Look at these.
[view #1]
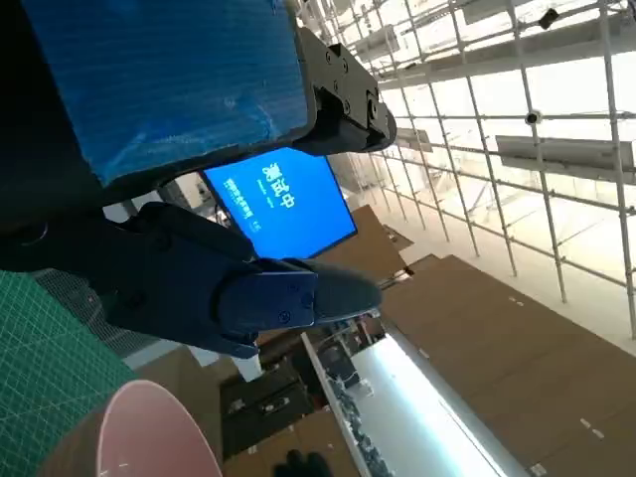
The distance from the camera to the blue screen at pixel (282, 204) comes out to 1.25m.
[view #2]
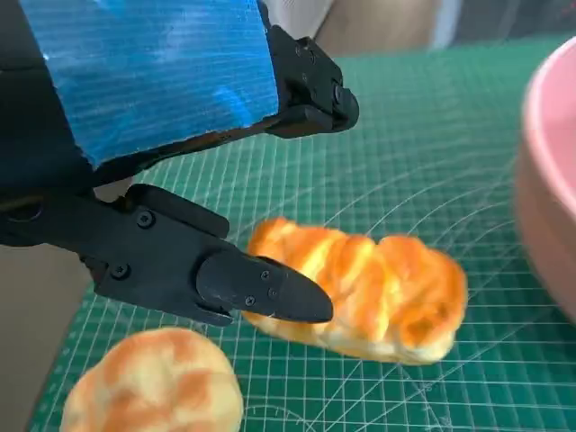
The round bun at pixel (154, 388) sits 0.14m from the camera.
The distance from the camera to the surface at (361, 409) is 0.17m.
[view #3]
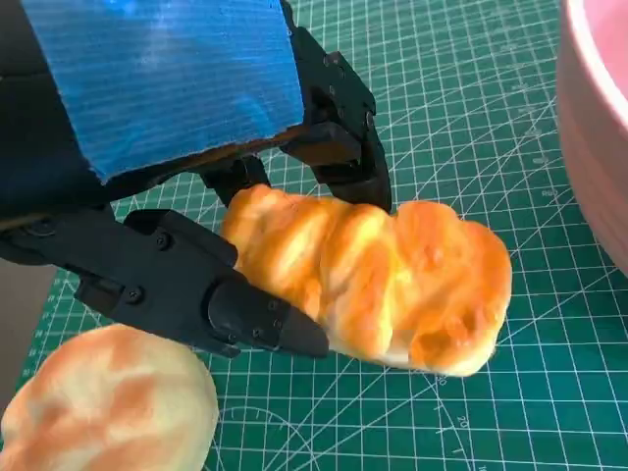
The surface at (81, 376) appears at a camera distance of 0.13m.
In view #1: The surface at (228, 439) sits 2.66m from the camera.
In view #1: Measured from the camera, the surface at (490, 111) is 3.17m away.
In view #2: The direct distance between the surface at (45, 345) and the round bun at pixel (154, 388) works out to 0.11m.
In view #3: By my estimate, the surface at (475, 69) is 0.21m from the camera.
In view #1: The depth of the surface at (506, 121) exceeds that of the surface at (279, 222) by 1.79m.
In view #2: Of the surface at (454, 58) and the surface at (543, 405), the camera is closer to the surface at (543, 405).
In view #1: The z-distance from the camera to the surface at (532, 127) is 2.78m.
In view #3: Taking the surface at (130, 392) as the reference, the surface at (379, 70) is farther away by 0.10m.
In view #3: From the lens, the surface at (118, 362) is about 0.13m away.
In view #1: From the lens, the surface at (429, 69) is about 3.59m away.
